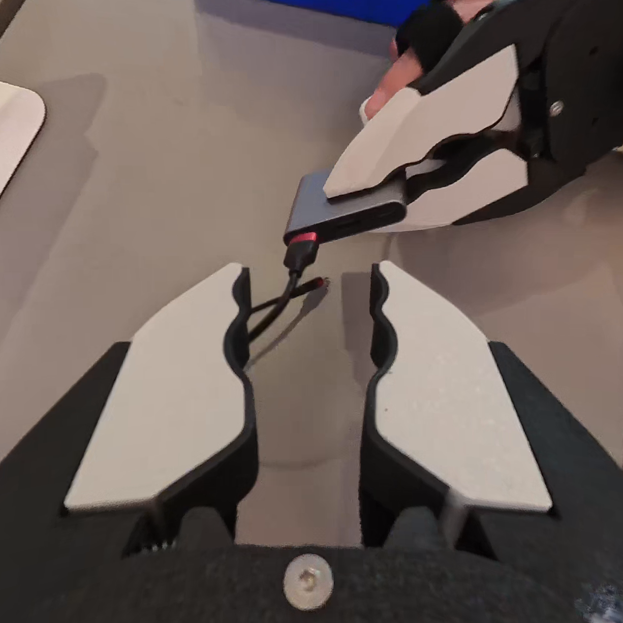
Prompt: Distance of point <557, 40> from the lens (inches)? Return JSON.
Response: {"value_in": 6.1}

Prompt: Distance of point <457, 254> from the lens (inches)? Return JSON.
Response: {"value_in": 11.2}

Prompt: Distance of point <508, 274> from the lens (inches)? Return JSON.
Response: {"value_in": 11.0}

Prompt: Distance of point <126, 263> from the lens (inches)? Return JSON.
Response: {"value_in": 12.2}

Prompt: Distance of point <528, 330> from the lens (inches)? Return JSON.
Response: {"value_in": 10.6}

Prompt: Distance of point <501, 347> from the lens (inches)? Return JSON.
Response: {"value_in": 3.6}

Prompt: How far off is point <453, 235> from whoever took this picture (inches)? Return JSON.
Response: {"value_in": 11.4}

